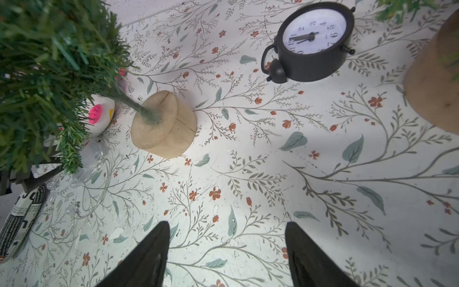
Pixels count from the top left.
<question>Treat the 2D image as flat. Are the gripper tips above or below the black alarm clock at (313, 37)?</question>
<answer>The gripper tips appear below the black alarm clock at (313, 37) in the 2D image.</answer>
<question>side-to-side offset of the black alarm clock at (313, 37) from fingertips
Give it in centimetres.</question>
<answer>About 10.8 cm right.</answer>
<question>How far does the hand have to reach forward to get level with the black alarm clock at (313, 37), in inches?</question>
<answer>7.0 in in the pointing direction.</answer>
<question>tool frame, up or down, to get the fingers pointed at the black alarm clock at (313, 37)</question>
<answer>Move the gripper up.</answer>
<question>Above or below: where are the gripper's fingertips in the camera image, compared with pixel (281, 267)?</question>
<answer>The gripper's fingertips appear above pixel (281, 267) in the camera image.</answer>
